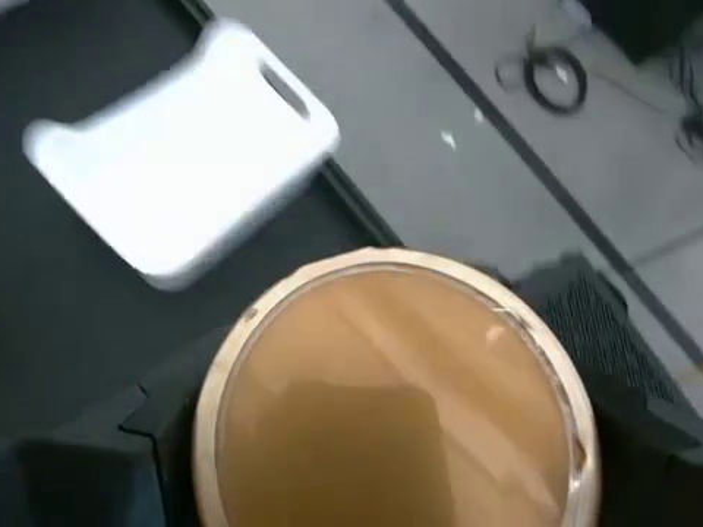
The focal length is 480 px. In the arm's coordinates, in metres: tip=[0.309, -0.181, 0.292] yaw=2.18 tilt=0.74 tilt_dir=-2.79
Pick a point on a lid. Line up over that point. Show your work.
Lid: pixel (394, 409)
Spot straight below the gripper: (381, 347)
Offset right in the picture ≈ -0.009 m, after correcting for the viewing angle (in raw pixels, the point is right of the landing spot)
Offset up in the picture ≈ -0.016 m
Picture right, in the arm's axes = (cos(yaw), sin(yaw)) = (cos(2.18), sin(2.18)) = (-0.572, 0.820)
Picture up, in the arm's axes = (-sin(yaw), cos(yaw)) = (-0.820, -0.572)
Move = offset right * picture right + offset up * picture up = -0.009 * (-0.572, 0.820) + (-0.016) * (-0.820, -0.572) = (0.018, 0.002) m
New position = tip + move = (0.309, -0.181) + (0.018, 0.002) = (0.327, -0.179) m
Distance to move = sqrt(0.018^2 + 0.002^2) = 0.018 m
Lined up before moving (within 0.02 m)? 0.018 < 0.02, so yes
